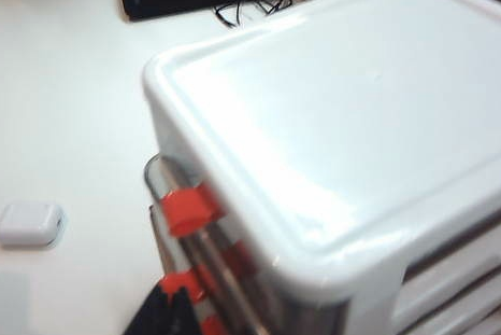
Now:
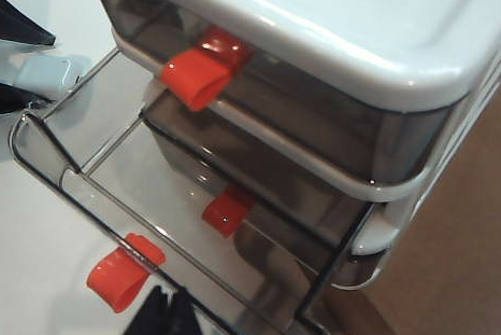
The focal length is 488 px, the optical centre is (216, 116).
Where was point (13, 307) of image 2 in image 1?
out of view
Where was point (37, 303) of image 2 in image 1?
out of view
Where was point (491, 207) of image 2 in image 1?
out of view
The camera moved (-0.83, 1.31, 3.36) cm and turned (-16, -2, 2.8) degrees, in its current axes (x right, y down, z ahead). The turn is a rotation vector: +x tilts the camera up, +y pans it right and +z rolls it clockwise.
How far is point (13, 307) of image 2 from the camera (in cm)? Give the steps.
In image 1: out of view, so can't triangulate
Depth by eye ≈ 34.1 cm
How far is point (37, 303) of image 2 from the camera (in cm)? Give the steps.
In image 1: out of view, so can't triangulate
Depth by eye ≈ 34.0 cm
